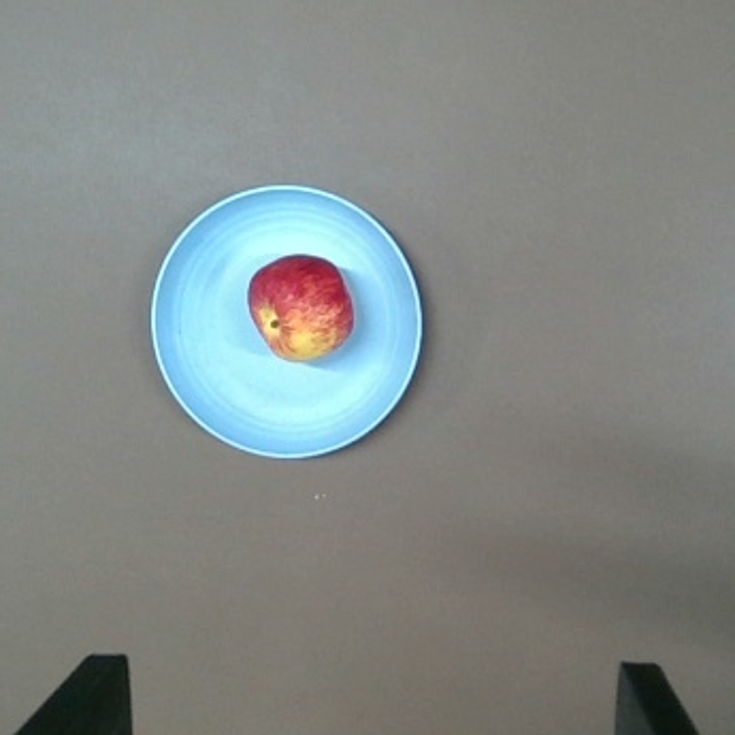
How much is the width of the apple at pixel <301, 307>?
2.7 inches.

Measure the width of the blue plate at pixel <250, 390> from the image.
7.9 inches.

